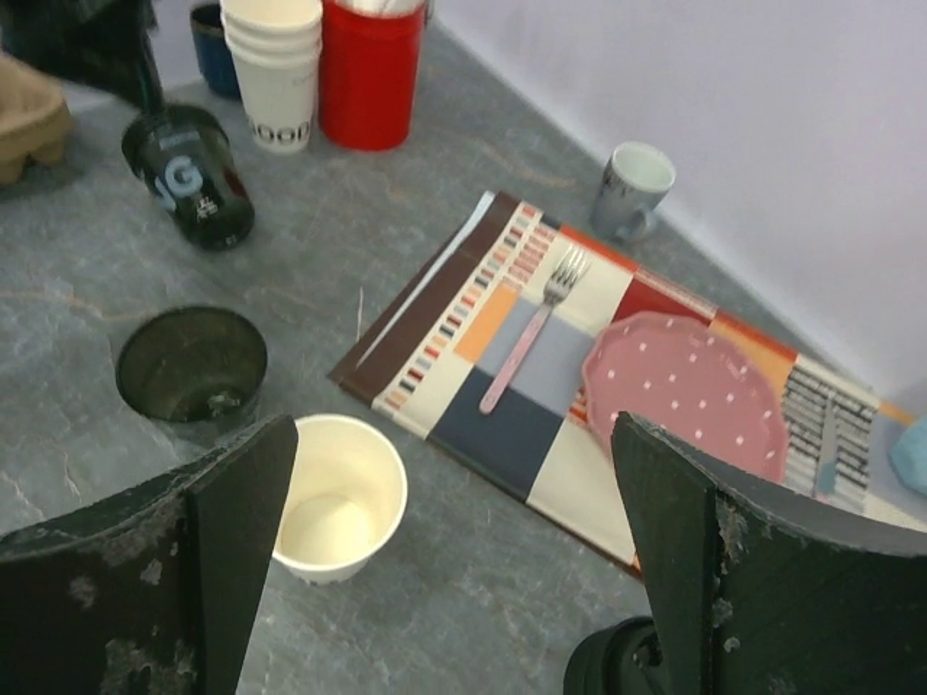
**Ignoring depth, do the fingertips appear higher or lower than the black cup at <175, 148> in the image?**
lower

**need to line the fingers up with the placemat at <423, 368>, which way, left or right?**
left

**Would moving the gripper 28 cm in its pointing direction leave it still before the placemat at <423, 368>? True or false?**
false

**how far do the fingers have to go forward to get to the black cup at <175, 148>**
~14.0 in

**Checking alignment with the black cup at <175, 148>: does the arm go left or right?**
left

